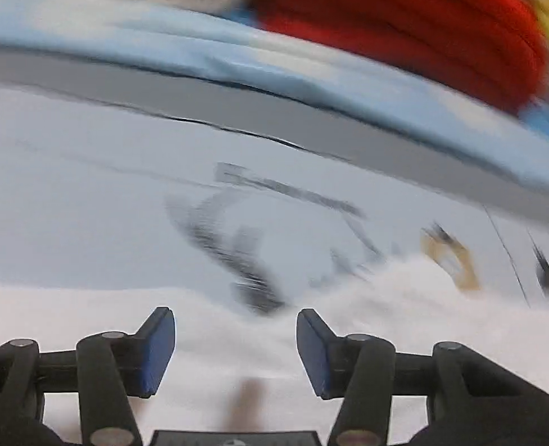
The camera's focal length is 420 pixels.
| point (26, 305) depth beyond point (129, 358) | 11.4 cm |
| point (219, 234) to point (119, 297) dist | 8.9 cm |
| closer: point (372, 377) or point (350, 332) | point (372, 377) |
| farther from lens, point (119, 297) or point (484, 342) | point (484, 342) |
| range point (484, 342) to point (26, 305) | 33.2 cm |
